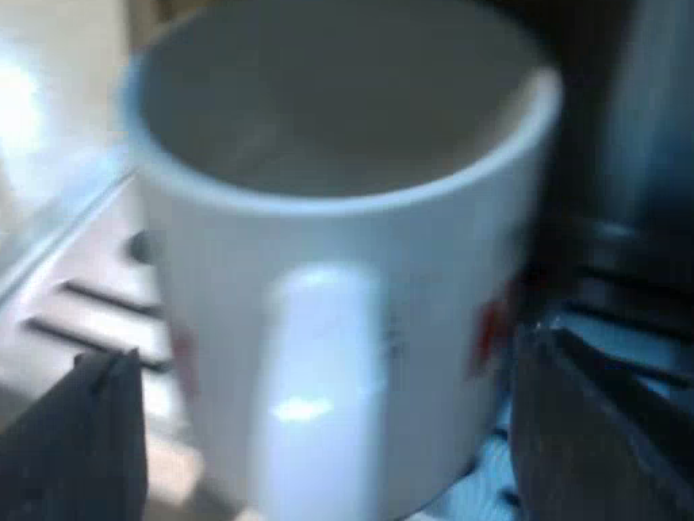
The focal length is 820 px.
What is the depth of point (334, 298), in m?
0.130
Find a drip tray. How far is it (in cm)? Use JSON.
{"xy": [45, 305], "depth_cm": 24.4}
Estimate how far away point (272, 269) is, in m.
0.135
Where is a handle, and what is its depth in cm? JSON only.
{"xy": [315, 386], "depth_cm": 11.8}
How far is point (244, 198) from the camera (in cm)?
13.0
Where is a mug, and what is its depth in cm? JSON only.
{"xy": [341, 102], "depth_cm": 19.2}
